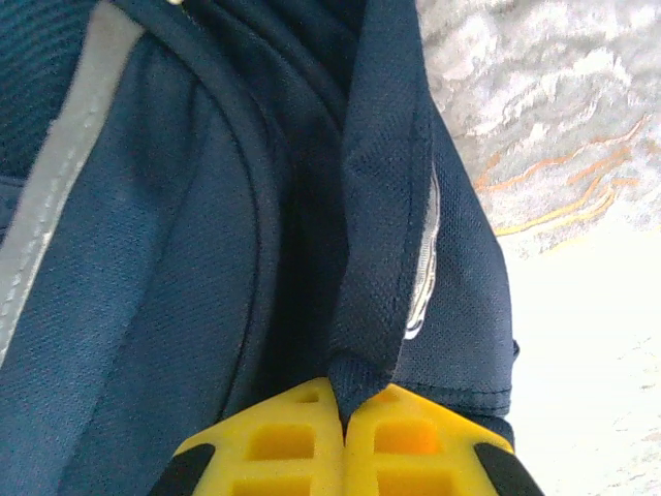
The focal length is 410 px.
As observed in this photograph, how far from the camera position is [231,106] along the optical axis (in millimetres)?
123

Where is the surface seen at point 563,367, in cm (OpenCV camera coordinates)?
(8.4, 4.4, 14.8)

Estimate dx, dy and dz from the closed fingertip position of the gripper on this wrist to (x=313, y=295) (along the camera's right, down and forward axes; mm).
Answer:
(-8, -20, 36)

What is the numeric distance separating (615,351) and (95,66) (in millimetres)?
202

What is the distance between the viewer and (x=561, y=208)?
0.14 m

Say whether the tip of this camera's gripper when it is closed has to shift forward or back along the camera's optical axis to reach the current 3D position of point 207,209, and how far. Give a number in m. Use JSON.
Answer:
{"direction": "forward", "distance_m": 0.026}

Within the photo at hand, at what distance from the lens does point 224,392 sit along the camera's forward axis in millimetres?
115

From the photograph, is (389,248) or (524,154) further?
(524,154)

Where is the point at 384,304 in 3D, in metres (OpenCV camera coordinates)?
(0.010, 0.011, 0.080)

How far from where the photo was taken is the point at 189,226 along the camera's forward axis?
0.12 m

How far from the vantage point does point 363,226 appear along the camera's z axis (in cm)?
8.4

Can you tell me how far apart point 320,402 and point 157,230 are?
7.8cm

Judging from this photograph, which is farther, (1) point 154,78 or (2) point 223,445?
(1) point 154,78

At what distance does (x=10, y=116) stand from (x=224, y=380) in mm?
108

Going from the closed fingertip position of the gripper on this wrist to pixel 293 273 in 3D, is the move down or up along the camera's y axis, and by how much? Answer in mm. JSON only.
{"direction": "up", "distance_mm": 27}

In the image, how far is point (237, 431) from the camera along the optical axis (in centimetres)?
6.7

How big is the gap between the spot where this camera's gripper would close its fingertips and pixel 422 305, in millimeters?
33

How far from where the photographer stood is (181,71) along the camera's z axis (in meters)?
0.13

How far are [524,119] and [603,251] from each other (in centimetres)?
5.4

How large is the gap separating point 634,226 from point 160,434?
0.17 m

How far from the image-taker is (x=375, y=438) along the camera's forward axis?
0.07 m

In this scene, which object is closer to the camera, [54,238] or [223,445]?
[223,445]

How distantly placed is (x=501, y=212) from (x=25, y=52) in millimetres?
164

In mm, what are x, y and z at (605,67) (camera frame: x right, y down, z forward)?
(90, -60, 133)

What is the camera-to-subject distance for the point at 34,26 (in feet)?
0.41
